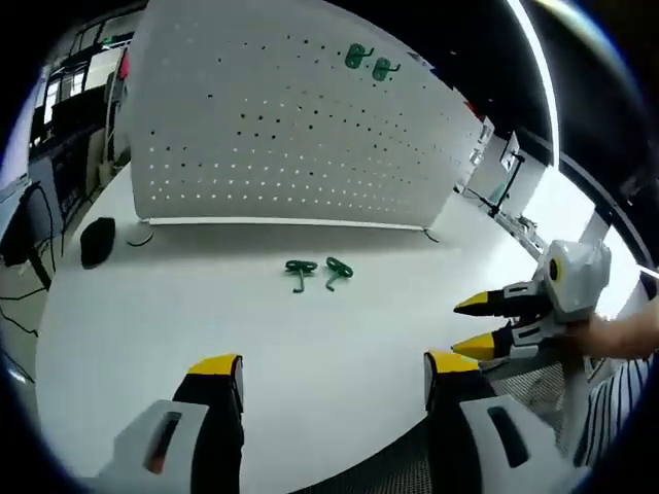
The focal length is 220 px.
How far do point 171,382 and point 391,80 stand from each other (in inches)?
19.44

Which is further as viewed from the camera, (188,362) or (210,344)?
(210,344)

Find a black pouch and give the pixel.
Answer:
(96, 240)

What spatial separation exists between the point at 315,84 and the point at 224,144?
0.15m

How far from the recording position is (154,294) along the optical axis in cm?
19.1

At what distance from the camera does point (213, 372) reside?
0.260 feet

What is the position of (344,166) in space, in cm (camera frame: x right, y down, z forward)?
(2.2, -15.3, 35.8)

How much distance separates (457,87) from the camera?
101.37 inches

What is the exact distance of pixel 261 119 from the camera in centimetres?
24.8

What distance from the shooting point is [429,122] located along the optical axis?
35.2 cm

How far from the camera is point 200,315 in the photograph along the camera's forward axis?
0.20 metres

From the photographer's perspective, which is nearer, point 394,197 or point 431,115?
point 431,115

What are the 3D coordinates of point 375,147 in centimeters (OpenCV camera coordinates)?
(7.9, -19.2, 35.4)

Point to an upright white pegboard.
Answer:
[299,124]

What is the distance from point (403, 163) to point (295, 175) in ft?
0.74

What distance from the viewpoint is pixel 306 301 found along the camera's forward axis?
0.27m

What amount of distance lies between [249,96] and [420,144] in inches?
13.27

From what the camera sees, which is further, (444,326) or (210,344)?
(444,326)

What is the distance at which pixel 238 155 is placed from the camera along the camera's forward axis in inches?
10.65
